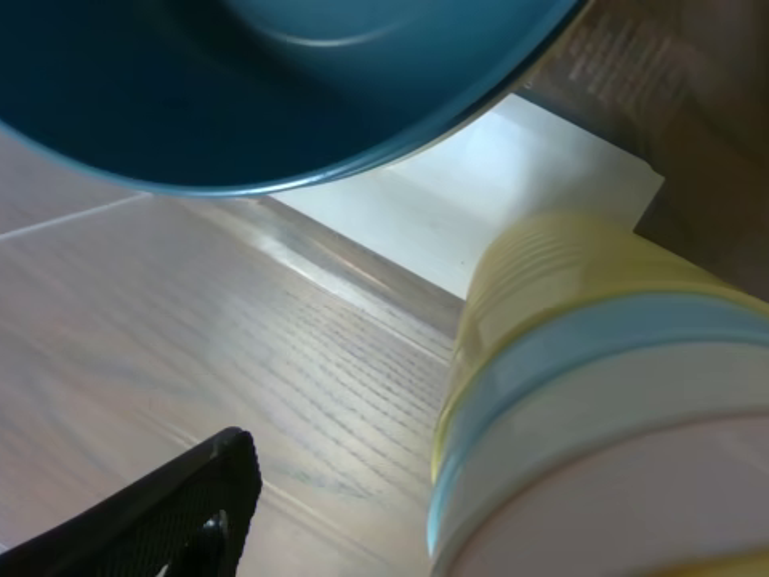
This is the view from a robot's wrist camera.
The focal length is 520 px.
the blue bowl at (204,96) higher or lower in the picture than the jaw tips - higher
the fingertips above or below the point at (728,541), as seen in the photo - above
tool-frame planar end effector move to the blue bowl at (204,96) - 6 cm left, then 6 cm up
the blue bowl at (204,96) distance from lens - 14 cm
